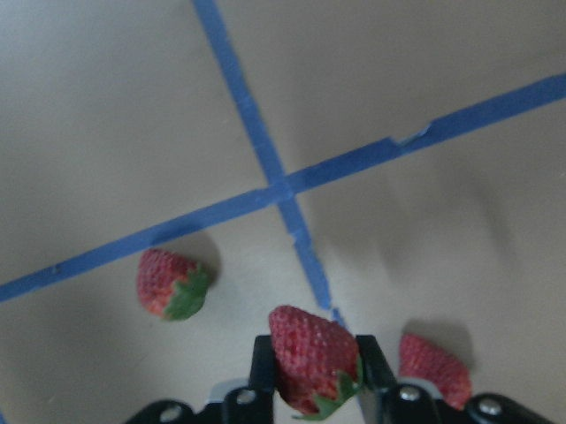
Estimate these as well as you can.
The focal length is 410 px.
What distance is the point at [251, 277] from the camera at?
Maybe 202mm.
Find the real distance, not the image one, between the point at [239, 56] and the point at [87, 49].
Looks like 75mm.
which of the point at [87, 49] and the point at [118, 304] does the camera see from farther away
the point at [118, 304]
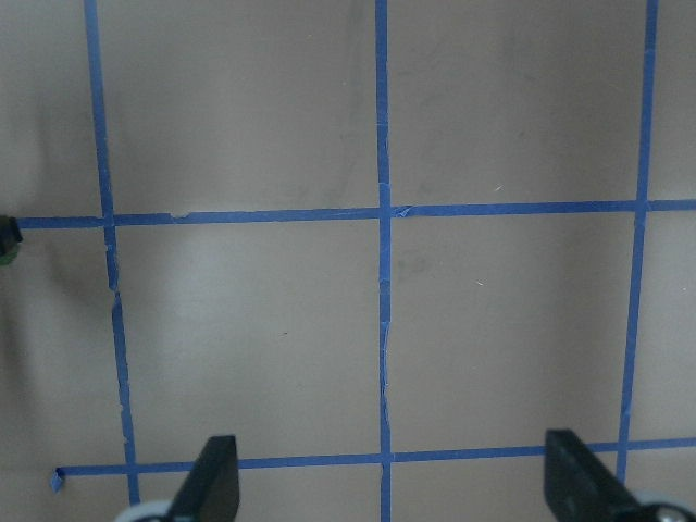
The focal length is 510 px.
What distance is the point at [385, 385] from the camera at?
Maybe 477mm.
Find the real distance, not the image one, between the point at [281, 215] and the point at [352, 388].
Looks like 175mm.
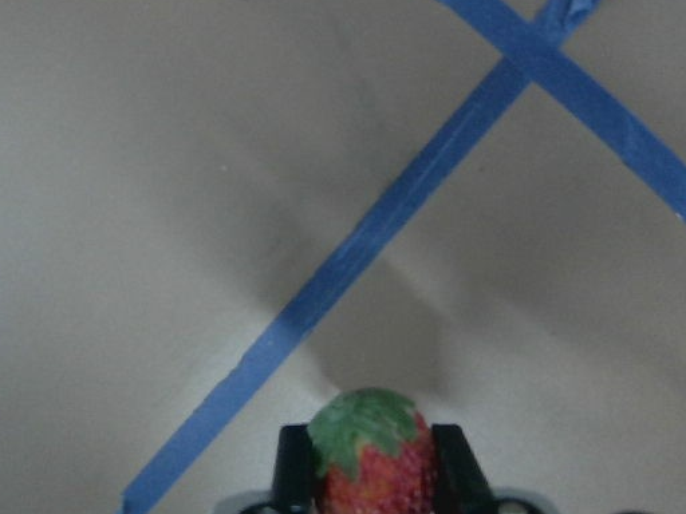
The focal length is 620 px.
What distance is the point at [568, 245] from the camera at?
Maybe 168mm.
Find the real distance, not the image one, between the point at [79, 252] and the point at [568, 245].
Looks like 137mm.
